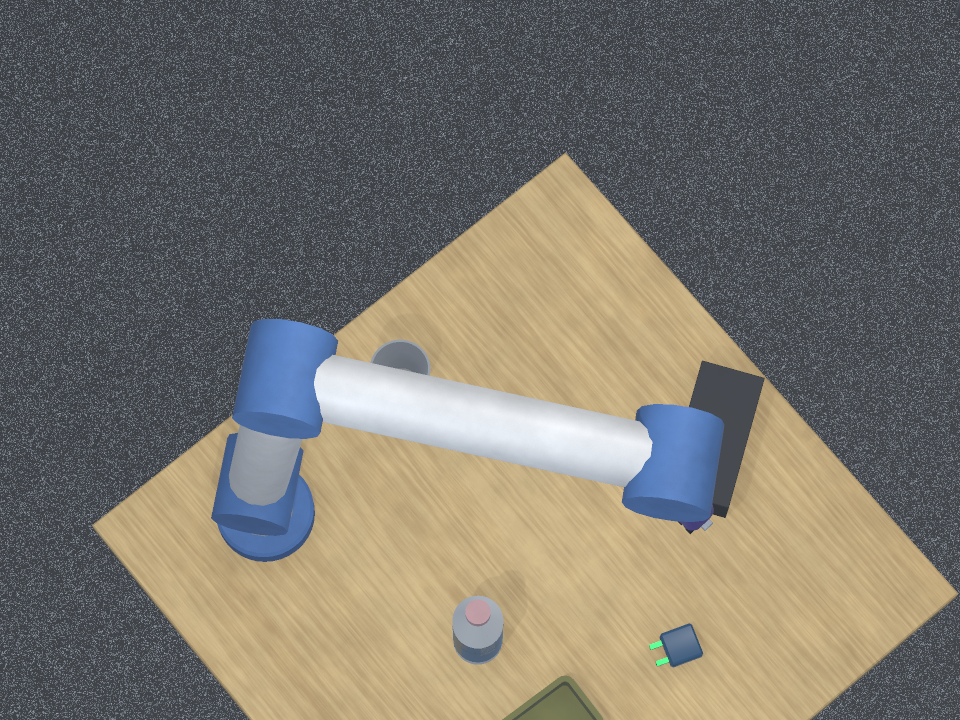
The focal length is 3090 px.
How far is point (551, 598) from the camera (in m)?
3.846
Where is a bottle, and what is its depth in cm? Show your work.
Pixel: (477, 630)
Opposite edges: (453, 630), (502, 630)
Apparent size = 502 - 453 = 49 px
Physical size ~ 5.9 cm
Depth = focal length * physical size / apparent size = 3090 * 5.9 / 49 = 372.1 cm
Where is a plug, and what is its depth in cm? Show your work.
Pixel: (679, 646)
Opposite edges: (669, 630), (681, 664)
Apparent size = sqrt((681 - 669)**2 + (664 - 630)**2) = 36 px
Physical size ~ 4.4 cm
Depth = focal length * physical size / apparent size = 3090 * 4.4 / 36 = 377.7 cm
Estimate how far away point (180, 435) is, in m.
4.711
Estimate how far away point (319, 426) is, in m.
3.217
